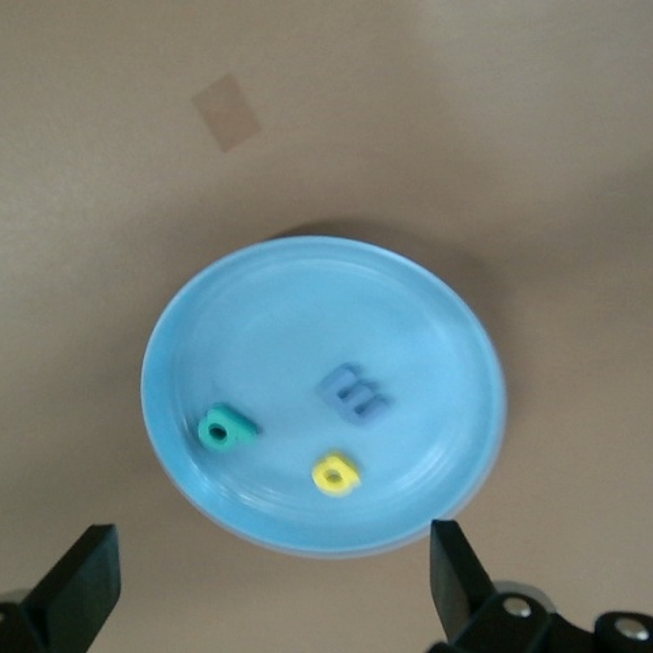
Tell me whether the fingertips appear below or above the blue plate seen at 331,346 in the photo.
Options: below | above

below

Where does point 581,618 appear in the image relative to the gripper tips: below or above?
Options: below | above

below

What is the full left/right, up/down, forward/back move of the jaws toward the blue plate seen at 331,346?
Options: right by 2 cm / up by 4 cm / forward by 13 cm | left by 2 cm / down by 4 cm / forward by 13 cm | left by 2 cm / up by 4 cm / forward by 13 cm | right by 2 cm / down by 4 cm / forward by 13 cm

right by 2 cm / up by 4 cm / forward by 13 cm

